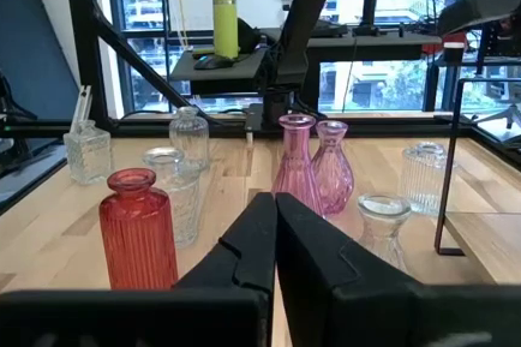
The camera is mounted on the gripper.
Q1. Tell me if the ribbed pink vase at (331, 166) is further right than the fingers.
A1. yep

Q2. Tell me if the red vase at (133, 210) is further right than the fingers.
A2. nope

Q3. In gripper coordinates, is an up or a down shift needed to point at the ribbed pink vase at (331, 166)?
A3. It's down in the gripper's frame.

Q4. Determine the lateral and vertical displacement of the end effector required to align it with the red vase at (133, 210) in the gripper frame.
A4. The gripper should go 0.086 m left and 0.086 m down.

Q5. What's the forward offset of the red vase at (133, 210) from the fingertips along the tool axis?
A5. About 0.143 m along the axis.

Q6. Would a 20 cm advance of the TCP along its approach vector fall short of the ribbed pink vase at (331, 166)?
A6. yep

